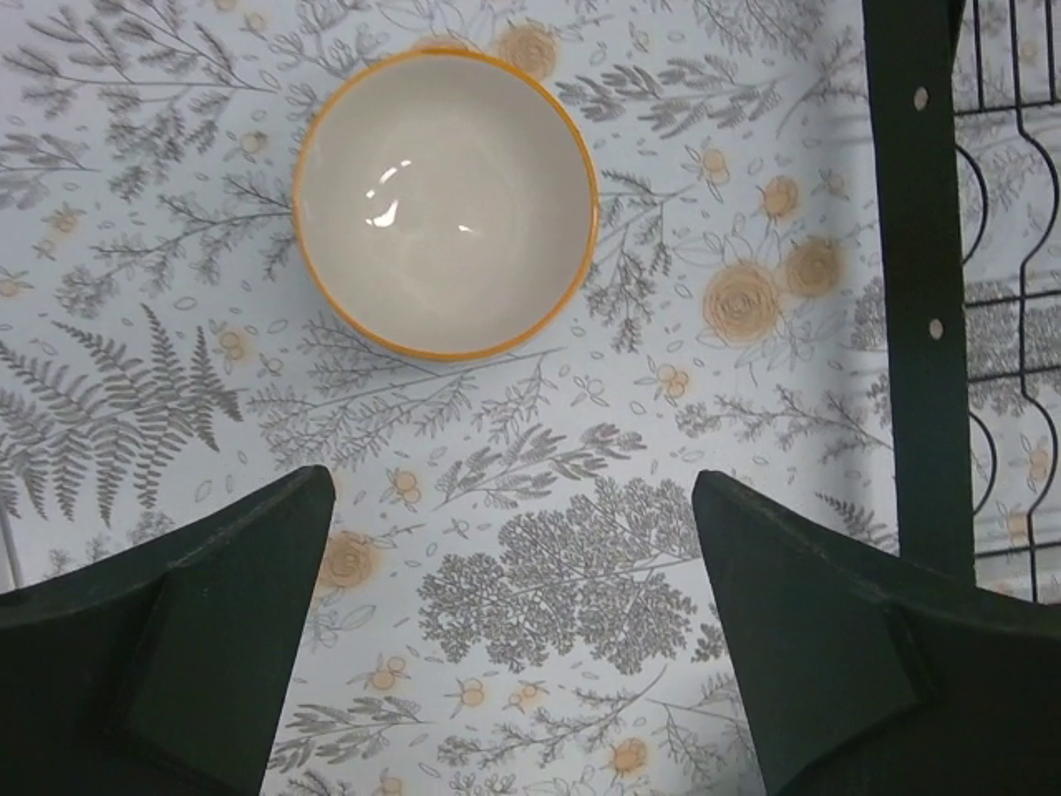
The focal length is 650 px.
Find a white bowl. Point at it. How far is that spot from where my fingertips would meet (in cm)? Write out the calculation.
Where the fingertips would meet: pixel (511, 482), depth ≈ 14.9 cm
White bowl: pixel (461, 199), depth ≈ 28.2 cm
Ahead = object depth − fingertip depth = 28.2 − 14.9 = 13.3 cm
Right of the fingertips ≈ -2.3 cm
Down from the fingertips ≈ -10.7 cm
Straight-line distance = √(ahead² + right² + down²) = √(13.3² + (-2.3)² + (-10.7)²) = 17.2 cm
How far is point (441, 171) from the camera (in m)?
0.277
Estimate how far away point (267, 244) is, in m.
0.310
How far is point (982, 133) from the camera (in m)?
0.325
